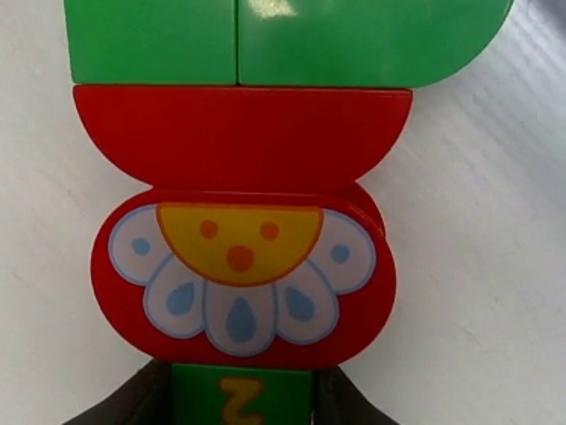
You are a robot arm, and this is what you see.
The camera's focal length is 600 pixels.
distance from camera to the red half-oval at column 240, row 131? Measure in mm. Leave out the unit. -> 111
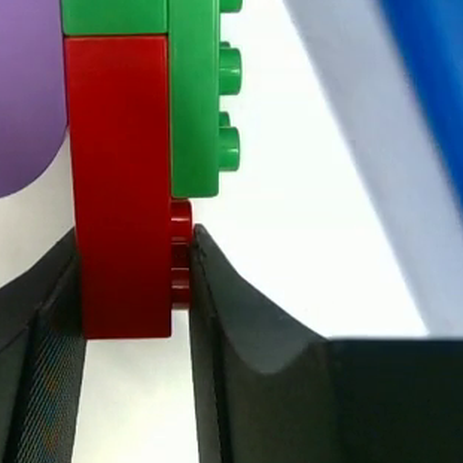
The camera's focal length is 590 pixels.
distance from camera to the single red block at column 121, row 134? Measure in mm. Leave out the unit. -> 111
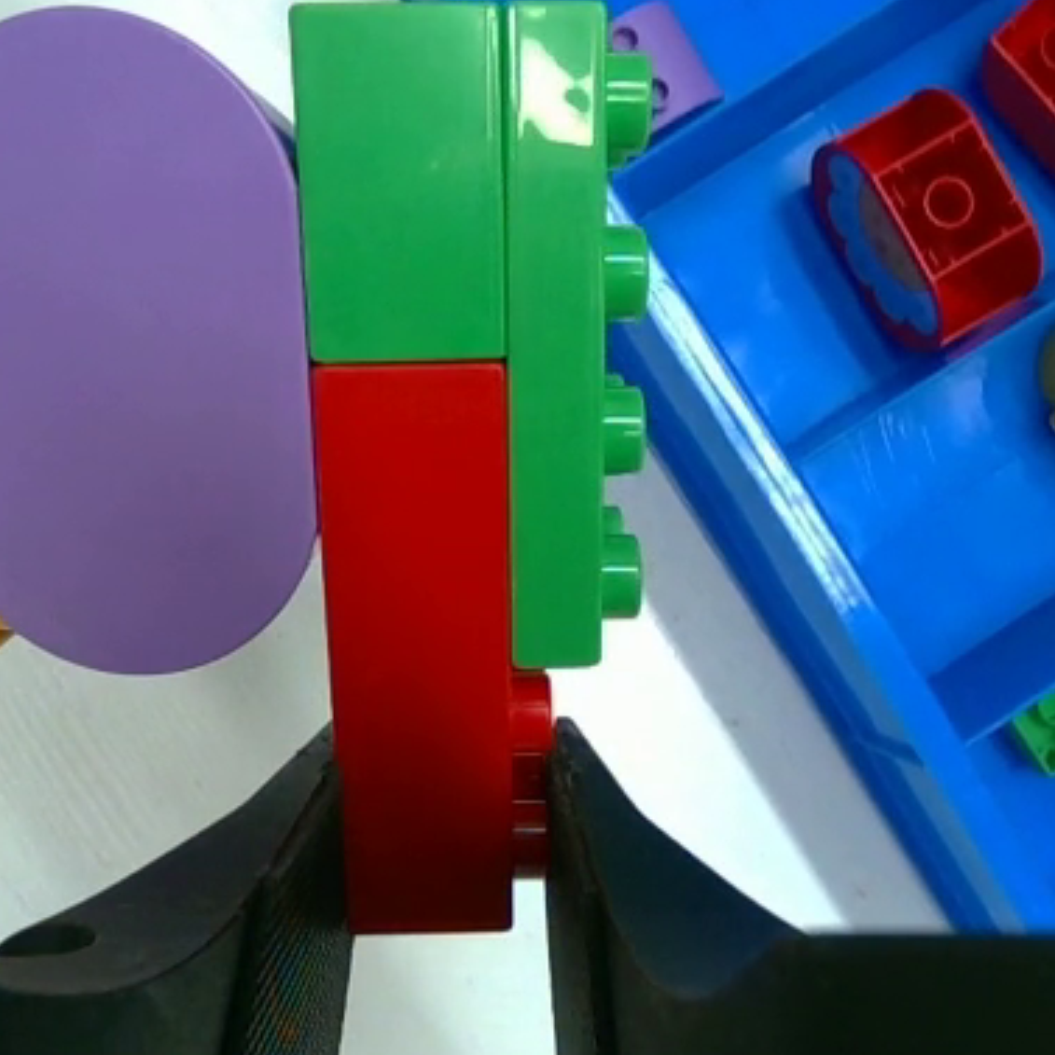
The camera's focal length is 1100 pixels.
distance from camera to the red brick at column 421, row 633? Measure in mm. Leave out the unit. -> 113
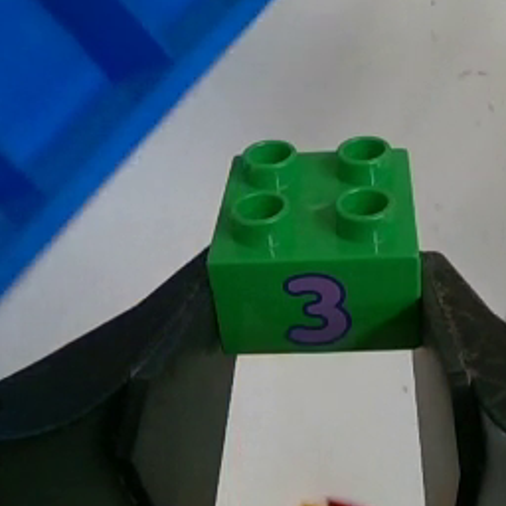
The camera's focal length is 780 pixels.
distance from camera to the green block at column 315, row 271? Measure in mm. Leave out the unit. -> 118
